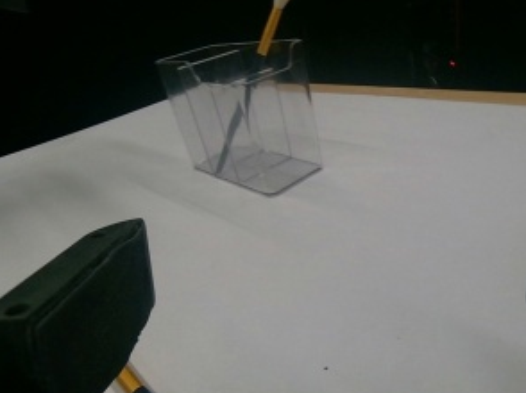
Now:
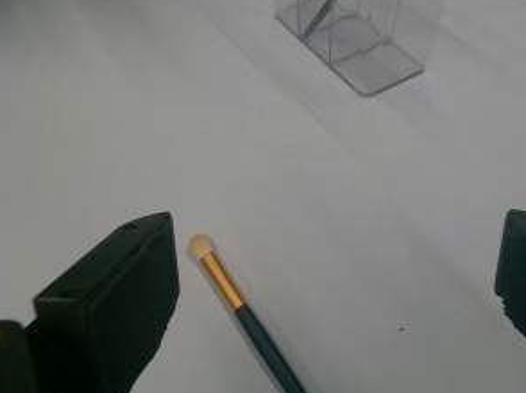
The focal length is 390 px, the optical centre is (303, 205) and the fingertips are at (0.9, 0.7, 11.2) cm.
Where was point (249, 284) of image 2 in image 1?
[152, 369]
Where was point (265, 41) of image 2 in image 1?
[185, 186]
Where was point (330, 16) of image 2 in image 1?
[231, 155]
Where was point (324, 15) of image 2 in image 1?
[226, 155]
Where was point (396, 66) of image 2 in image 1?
[296, 170]
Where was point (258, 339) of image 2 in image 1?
out of view
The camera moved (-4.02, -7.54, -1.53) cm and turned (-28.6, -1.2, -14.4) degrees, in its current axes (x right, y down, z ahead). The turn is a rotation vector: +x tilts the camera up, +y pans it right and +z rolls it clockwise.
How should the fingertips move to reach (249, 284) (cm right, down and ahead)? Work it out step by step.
Same point in image 1: (152, 369)
Lens distortion: small
With the camera's turn undone = (152, 369) rotated by (28.6, 1.2, 14.4) degrees = (159, 128)
Disparity in y = 128 - 284 = -156 px
Pixels from centre = 128 - 205 = -77 px
Depth = (focal length · move down - pixels from centre · move ahead) / disparity = (390 · (-7.54) - (-77) · (-1.53)) / (-156) = (-2940.6 - 117.81) / (-156) = -3058.41 / (-156) = 19.6 cm
Right of the camera = (x - centre x) · depth / focal length = (249 - 303) · 19.6 / 390 = -2.7 cm
Down from the camera = (y - centre y) · depth / focal length = (284 - 205) · 19.6 / 390 = 4.0 cm
From the fingertips = (right, down, depth) - fingertips = (-2.7, 4.0, 19.6) - (0.9, 0.7, 11.2) = (-3.6, 3.3, 8.4) cm
Would the fingertips close on that exact spot? no
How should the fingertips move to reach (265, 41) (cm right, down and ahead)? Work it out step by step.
Same point in image 1: (185, 186)
Lens distortion: small
With the camera's turn undone = (185, 186) rotated by (28.6, 1.2, 14.4) degrees = (210, -66)
Disparity in y = -66 - 41 = -107 px
Pixels from centre = -66 - 205 = -271 px
Depth = (focal length · move down - pixels from centre · move ahead) / disparity = (390 · (-7.54) - (-271) · (-1.53)) / (-107) = (-2940.6 - 414.63) / (-107) = -3355.23 / (-107) = 31.4 cm
Right of the camera = (x - centre x) · depth / focal length = (265 - 303) · 31.4 / 390 = -3.1 cm
Down from the camera = (y - centre y) · depth / focal length = (41 - 205) · 31.4 / 390 = -13.2 cm
From the fingertips = (right, down, depth) - fingertips = (-3.1, -13.2, 31.4) - (0.9, 0.7, 11.2) = (-4.0, -13.9, 20.2) cm
Would the fingertips close on that exact spot? no
